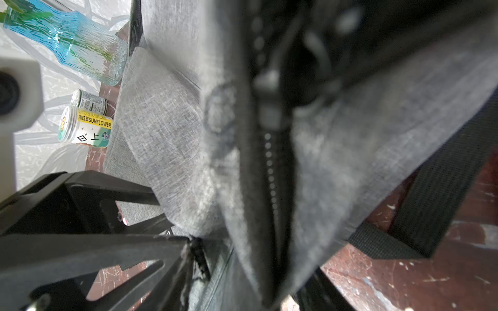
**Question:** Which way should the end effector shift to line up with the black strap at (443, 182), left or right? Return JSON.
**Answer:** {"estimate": "right"}

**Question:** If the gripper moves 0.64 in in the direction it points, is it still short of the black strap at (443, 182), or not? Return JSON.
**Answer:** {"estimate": true}

